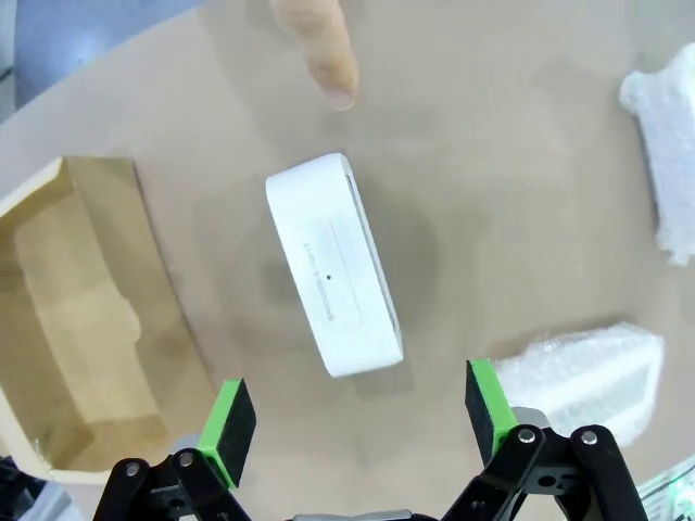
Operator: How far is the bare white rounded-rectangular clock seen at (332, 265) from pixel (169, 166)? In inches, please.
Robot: 6.8 in
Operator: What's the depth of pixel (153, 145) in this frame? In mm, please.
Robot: 288 mm
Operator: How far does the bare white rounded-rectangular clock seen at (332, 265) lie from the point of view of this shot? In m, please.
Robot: 0.225 m
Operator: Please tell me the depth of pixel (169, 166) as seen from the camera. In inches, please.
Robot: 11.4 in
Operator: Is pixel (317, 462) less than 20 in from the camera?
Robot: Yes
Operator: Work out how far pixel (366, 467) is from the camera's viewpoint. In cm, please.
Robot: 33.3 cm
